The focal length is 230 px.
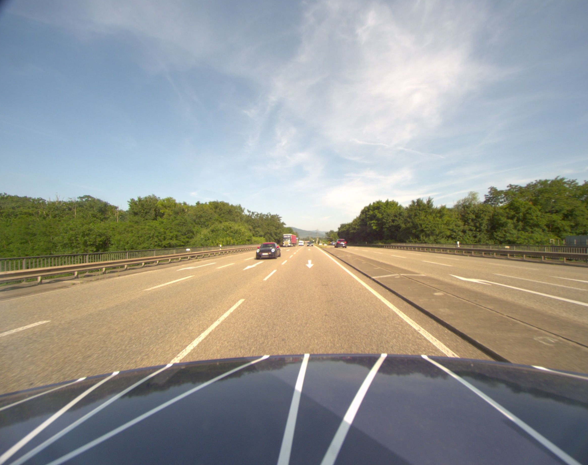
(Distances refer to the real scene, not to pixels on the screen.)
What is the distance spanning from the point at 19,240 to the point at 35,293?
6387 cm

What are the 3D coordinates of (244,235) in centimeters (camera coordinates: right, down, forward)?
(-1049, 61, 5017)

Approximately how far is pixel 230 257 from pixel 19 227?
203ft

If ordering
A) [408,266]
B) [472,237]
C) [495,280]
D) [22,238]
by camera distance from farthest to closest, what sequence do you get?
[22,238]
[472,237]
[408,266]
[495,280]

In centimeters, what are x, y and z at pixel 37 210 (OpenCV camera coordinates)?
(-8497, -699, 8180)

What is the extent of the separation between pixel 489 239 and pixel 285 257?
1617 inches

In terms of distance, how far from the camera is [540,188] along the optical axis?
43.7 m

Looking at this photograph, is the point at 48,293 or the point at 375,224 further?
the point at 375,224

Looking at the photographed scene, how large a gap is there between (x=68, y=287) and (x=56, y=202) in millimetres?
92525

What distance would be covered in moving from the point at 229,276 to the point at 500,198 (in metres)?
54.9

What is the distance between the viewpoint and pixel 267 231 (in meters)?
71.5

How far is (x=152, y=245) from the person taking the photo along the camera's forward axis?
159ft

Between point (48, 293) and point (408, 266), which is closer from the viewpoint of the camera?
point (48, 293)

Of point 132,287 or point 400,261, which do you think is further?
point 400,261

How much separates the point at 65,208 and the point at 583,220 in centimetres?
12645

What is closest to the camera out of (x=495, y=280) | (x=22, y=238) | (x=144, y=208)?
(x=495, y=280)

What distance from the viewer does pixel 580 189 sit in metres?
38.8

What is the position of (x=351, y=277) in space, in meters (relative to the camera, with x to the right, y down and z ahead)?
(2.46, 1.91, 9.53)

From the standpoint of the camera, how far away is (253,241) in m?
52.3

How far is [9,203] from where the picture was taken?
84662 mm

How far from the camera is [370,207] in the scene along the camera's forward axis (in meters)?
61.8

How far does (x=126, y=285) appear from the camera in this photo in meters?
9.91

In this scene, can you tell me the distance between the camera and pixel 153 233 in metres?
49.2
